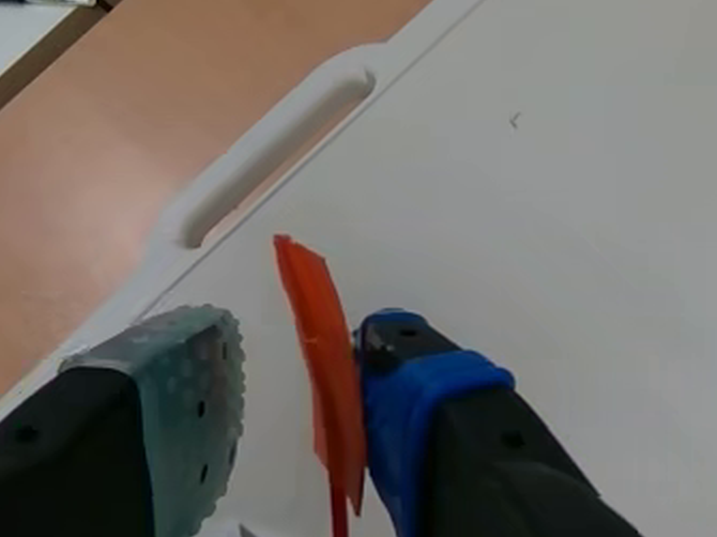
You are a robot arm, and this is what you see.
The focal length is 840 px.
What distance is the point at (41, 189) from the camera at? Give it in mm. Estimated at 727 millimeters.
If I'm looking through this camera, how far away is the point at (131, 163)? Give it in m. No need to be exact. I'd estimate 0.70 meters.
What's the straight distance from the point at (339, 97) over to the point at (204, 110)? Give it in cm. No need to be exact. It comes to 37 centimeters.
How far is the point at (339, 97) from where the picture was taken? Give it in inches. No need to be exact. The depth is 14 inches.
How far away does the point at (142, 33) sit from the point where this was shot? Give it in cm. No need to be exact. The depth is 78 centimeters.
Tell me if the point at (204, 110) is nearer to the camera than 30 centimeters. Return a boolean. false
